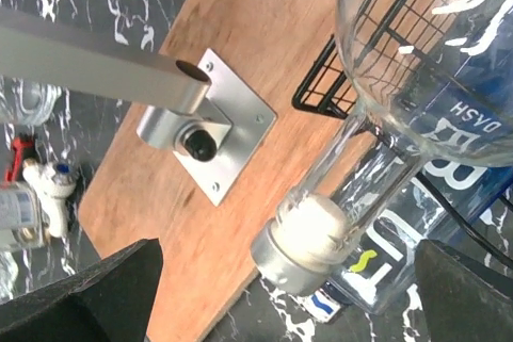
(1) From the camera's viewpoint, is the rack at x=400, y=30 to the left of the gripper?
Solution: Nope
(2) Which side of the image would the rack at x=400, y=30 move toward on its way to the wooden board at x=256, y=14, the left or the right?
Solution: Left
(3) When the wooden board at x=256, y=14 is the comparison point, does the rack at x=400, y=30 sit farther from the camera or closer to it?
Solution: Closer
